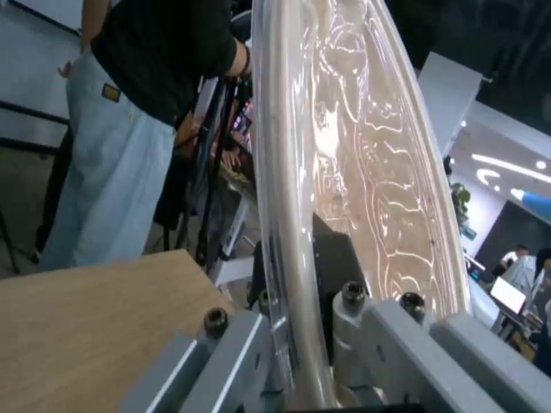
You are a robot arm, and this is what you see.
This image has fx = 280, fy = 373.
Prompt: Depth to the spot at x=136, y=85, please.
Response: 733 mm

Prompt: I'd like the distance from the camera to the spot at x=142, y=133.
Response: 756 mm

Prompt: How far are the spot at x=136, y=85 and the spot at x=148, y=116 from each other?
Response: 66 mm

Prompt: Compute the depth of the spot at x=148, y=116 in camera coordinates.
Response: 766 mm

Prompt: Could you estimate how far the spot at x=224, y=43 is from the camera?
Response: 745 mm

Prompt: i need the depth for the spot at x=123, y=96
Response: 724 mm

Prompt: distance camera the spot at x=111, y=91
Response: 710 mm

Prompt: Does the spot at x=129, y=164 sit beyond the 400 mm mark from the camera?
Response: Yes

